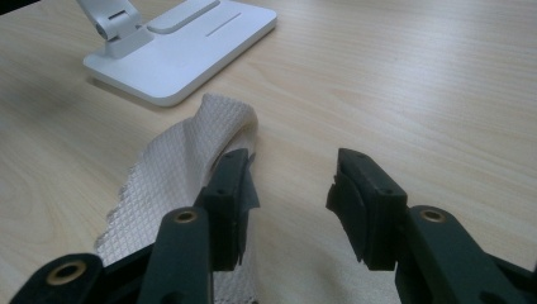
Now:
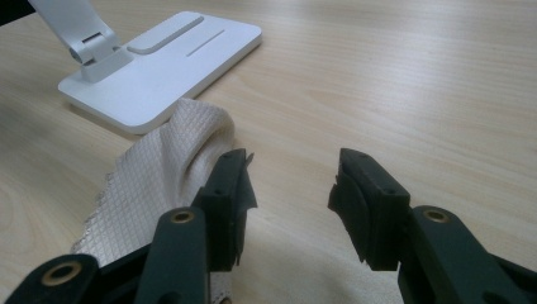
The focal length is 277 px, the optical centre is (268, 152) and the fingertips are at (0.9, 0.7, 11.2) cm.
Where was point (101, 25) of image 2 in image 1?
[126, 4]
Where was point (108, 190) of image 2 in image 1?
[130, 184]
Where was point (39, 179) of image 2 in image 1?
[60, 165]
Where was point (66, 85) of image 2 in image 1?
[91, 60]
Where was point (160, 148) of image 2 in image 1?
[183, 143]
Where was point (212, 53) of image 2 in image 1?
[229, 38]
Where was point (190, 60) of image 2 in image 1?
[209, 40]
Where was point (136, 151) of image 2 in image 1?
[158, 145]
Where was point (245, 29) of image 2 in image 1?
[260, 13]
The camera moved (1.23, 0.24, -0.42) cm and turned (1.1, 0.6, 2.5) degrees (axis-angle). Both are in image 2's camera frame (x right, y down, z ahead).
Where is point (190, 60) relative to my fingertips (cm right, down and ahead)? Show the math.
In image 1: (209, 40)
Lens distortion: small
Corrected for the turn = (209, 40) rotated by (-1.1, -0.6, -2.5) degrees = (202, 49)
Shift in x = 202 - 190 = 12 px
Pixels from centre = 202 - 268 = -66 px
Depth = (focal length × move right - pixels from centre × move ahead) / shift = (277 × 1.23 - (-66) × (-0.42)) / 12 = (340.71 - 27.72) / 12 = 312.99 / 12 = 26.1 cm
Right of the camera = (x - centre x) × depth / focal length = (190 - 268) × 26.1 / 277 = -7.3 cm
Down from the camera = (y - centre y) × depth / focal length = (60 - 152) × 26.1 / 277 = -8.7 cm
Offset = (right, down, depth) - fingertips = (-7.3, -8.7, 26.1) - (0.9, 0.7, 11.2) = (-8.2, -9.4, 14.9) cm
If I closed now, would that point be between the fingertips? no
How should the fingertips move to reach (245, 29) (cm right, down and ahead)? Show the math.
In image 1: (260, 13)
Lens distortion: small
Corrected for the turn = (260, 13) rotated by (-1.1, -0.6, -2.5) degrees = (251, 20)
Shift in y = 20 - 29 = -9 px, too small to triangulate
Estimated depth ≈ 28.5 cm
Right of the camera = (x - centre x) × depth / focal length = (245 - 268) × 28.5 / 277 = -2.4 cm
Down from the camera = (y - centre y) × depth / focal length = (29 - 152) × 28.5 / 277 = -12.7 cm
Offset = (right, down, depth) - fingertips = (-2.4, -12.7, 28.5) - (0.9, 0.7, 11.2) = (-3.3, -13.4, 17.3) cm
If I closed now, would that point be between the fingertips? no
